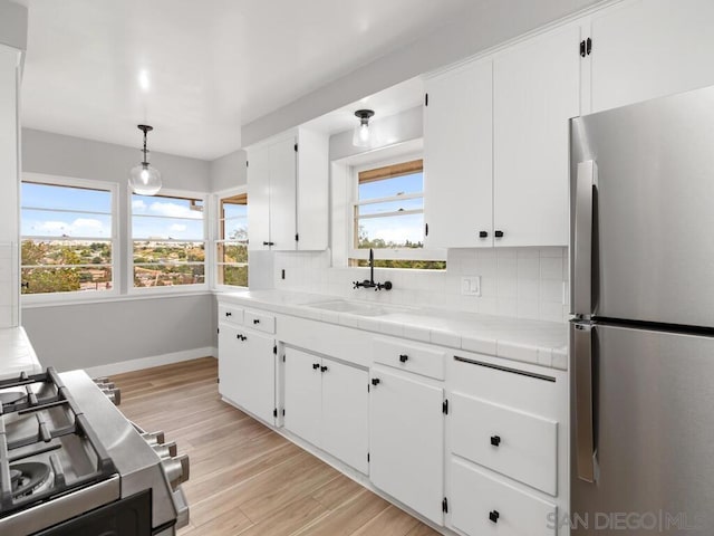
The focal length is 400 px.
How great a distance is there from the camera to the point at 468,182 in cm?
207

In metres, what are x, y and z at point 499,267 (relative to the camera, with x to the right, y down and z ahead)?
(0.81, 0.00, 2.27)

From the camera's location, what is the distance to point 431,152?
87.7 inches

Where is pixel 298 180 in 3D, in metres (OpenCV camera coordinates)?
(-0.47, -0.70, 3.21)

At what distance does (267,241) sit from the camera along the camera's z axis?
11.8ft

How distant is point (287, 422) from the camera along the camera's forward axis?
2.78 meters

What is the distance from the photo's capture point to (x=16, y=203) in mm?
2152

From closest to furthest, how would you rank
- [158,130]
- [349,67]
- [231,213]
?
[349,67], [158,130], [231,213]

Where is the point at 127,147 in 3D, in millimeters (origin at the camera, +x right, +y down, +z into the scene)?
(-2548, -1333, 4453)

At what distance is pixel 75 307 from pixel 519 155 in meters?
4.38

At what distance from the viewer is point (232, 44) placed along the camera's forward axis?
2.34m

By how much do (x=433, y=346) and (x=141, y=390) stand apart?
3.24 meters

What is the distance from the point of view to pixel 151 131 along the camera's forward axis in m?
3.92

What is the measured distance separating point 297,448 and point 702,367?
2.34m

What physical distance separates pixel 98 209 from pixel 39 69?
1.93 metres

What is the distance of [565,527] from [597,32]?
1.93m

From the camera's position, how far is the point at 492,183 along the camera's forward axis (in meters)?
1.98

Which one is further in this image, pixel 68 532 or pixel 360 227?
pixel 360 227

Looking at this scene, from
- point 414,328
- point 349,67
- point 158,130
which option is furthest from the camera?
point 158,130

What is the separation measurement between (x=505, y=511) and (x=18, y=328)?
2488 millimetres

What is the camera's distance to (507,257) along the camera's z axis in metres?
2.24

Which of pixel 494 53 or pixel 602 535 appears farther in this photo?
pixel 494 53

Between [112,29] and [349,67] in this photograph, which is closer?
[112,29]
